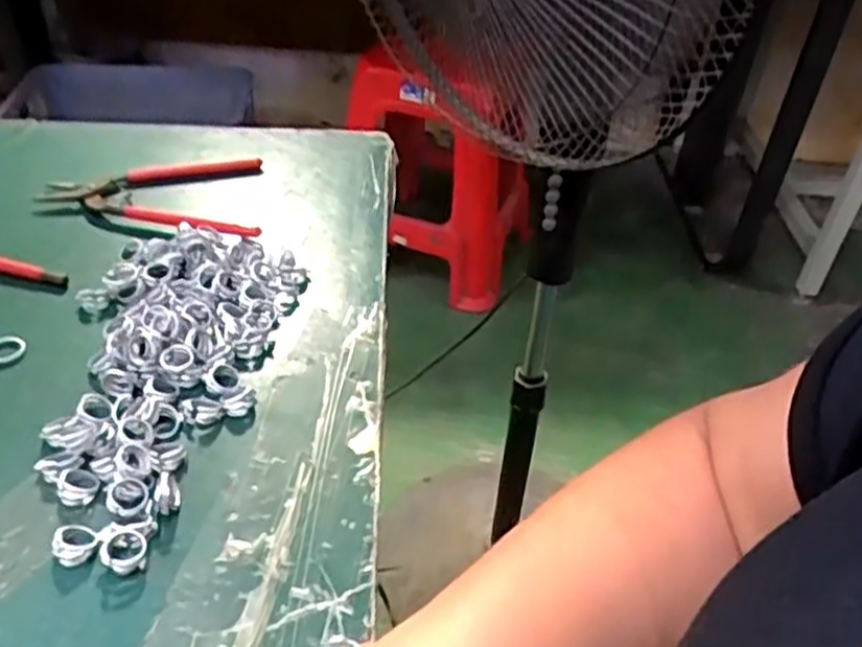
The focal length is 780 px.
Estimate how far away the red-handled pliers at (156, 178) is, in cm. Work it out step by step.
Opposite edges: (37, 199), (262, 160)
Real size across the line of sight ≈ 15.6 cm
Apparent size = √((262 − 37)² + (199 − 160)²) = 228 px
Depth = focal length × real size ÷ apparent size = 780 × 15.6 ÷ 228 = 53.4 cm
